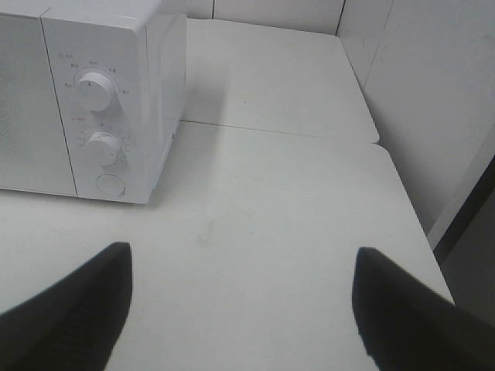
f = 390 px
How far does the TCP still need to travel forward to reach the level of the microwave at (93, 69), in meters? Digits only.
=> 0.31
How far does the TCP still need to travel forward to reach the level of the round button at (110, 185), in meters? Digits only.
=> 0.36
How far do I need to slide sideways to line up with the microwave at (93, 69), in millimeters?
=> left 152
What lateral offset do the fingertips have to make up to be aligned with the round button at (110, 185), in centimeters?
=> left 17
